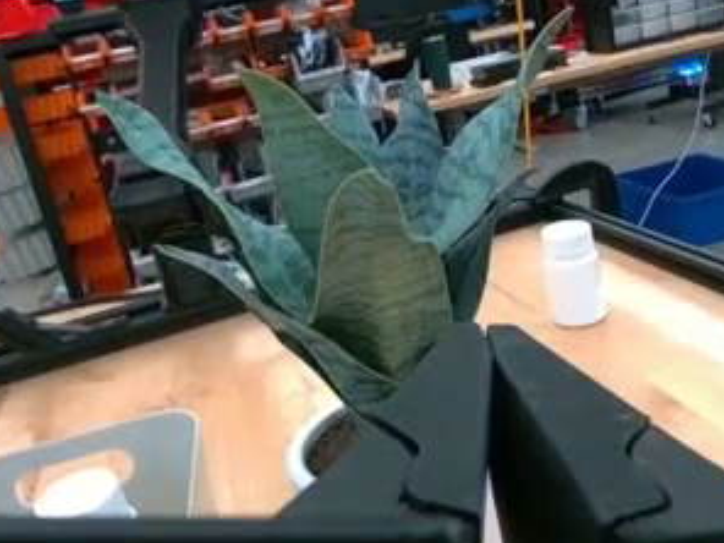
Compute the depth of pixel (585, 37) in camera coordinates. 260.5 cm.
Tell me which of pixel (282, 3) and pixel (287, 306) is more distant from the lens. Pixel (282, 3).
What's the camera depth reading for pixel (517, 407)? 8.3 cm.
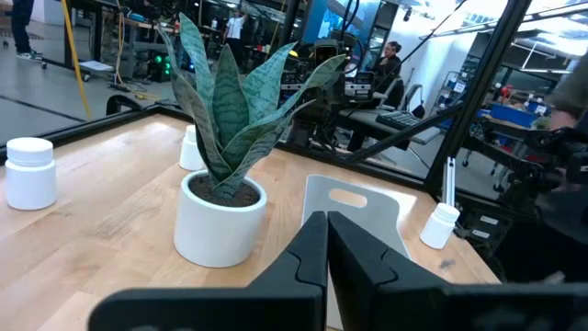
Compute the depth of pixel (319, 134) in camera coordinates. 78.6 cm.
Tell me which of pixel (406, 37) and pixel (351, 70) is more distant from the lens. Pixel (406, 37).
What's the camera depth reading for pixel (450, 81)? 387.6 cm.
